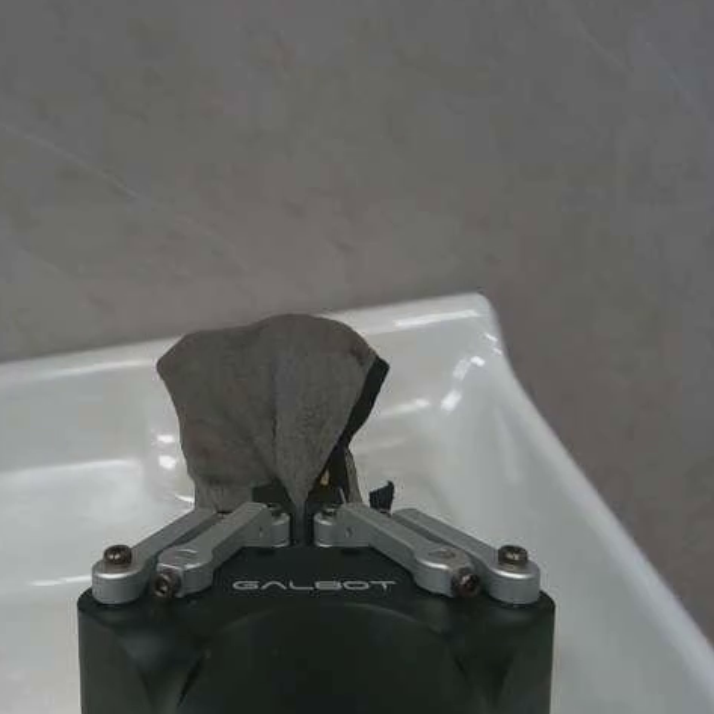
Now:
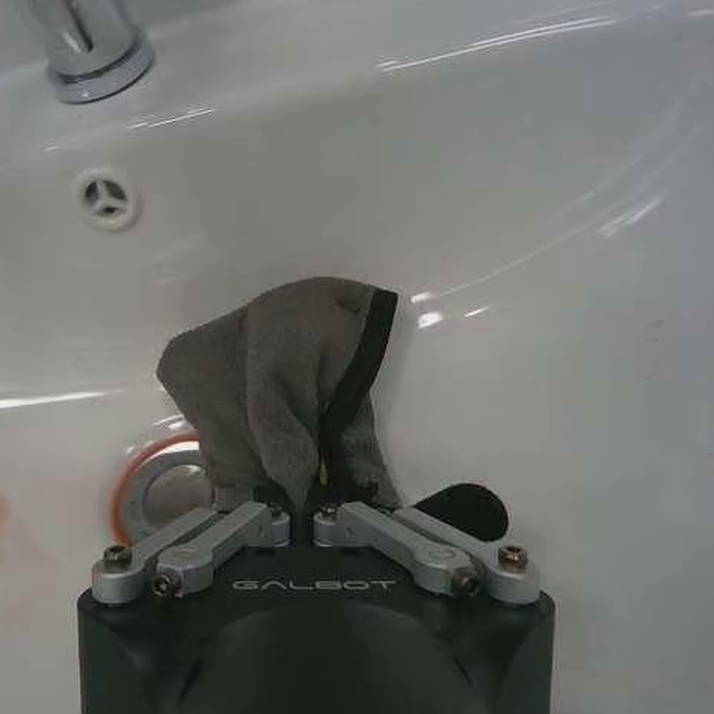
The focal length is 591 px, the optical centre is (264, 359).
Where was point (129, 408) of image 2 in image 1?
out of view
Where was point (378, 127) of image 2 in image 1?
[3, 626]
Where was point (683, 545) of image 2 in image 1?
out of view
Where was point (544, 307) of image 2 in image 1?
out of view
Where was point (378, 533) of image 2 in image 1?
on the gripper
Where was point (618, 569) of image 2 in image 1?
out of view
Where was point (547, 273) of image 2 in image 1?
out of view
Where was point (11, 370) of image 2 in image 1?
out of view
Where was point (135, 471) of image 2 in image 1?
out of view
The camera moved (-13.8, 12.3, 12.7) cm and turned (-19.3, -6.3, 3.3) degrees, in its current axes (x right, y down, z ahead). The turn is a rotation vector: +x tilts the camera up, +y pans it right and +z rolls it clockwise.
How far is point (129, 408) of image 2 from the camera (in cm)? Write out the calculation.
Same point in image 1: out of view, so can't triangulate
Depth by eye ≈ 28.6 cm
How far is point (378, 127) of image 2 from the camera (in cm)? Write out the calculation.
Same point in image 1: (3, 626)
Lens distortion: small
Corrected for the turn = (3, 626) rotated by (19.3, 6.3, -3.3) degrees = (105, 416)
Parallax in y = 416 − 127 = 289 px
Pixels from centre = 416 − 359 = 57 px
Depth = (focal length × move down − pixels from centre × move ahead) / parallax = (591 × 12.3 − 57 × 12.7) / 289 = (7269.3 − 723.9) / 289 = 6545.4 / 289 = 22.6 cm
